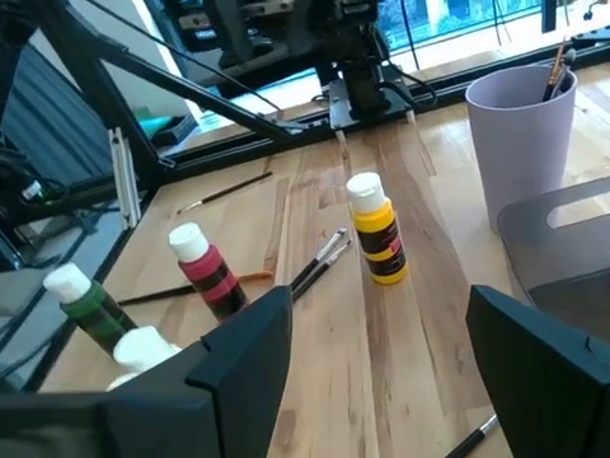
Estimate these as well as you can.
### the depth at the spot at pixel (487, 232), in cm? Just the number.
36.1

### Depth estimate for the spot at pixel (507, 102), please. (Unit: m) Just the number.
0.319

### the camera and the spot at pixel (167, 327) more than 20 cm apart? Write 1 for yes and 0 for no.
1

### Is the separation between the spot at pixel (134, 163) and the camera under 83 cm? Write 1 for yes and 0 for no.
1

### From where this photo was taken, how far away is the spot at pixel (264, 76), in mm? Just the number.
880

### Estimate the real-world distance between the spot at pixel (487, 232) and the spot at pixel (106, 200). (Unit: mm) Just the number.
608

